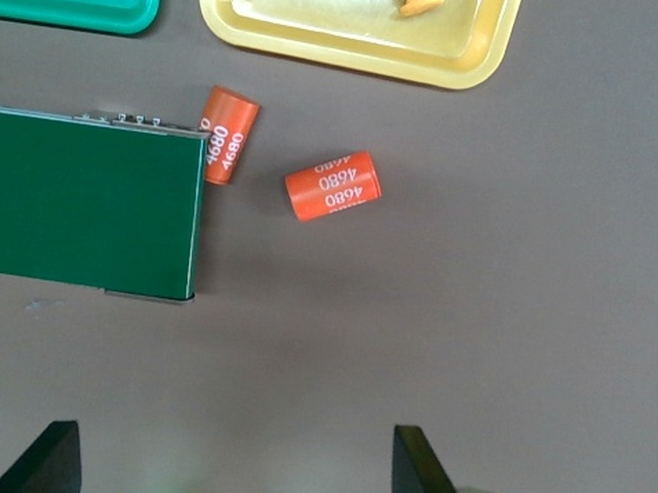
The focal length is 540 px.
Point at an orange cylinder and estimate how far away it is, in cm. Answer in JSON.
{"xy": [330, 187], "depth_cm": 48.8}
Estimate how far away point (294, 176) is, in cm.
50.1
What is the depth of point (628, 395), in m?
0.587
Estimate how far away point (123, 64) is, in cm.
49.6
